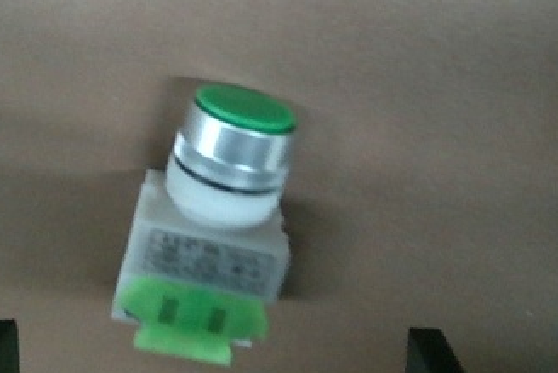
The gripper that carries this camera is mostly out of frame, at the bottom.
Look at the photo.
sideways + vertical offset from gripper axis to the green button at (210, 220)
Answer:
Left by 0 mm; up by 39 mm
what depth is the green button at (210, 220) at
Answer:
~154 mm
